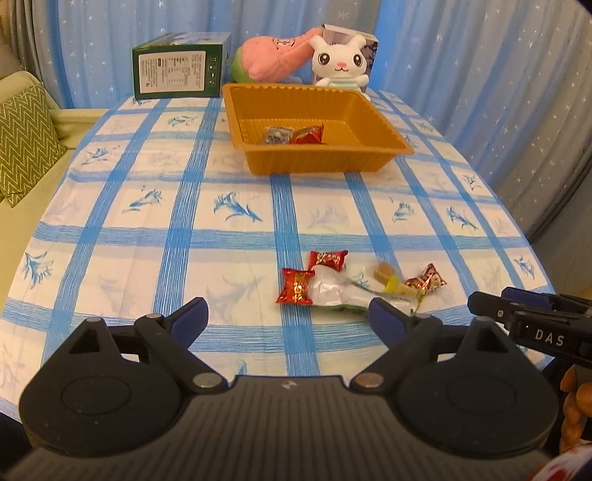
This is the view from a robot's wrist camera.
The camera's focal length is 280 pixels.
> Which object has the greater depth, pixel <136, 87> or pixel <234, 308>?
pixel <136, 87>
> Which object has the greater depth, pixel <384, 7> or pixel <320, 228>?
pixel <384, 7>
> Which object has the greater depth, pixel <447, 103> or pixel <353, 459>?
pixel <447, 103>
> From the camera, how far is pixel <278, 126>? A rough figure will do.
0.47 m
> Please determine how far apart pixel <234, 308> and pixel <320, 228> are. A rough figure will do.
0.14 m
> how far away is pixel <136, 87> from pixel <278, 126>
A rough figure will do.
0.35 m
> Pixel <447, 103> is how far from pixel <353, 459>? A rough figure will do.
1.03 m
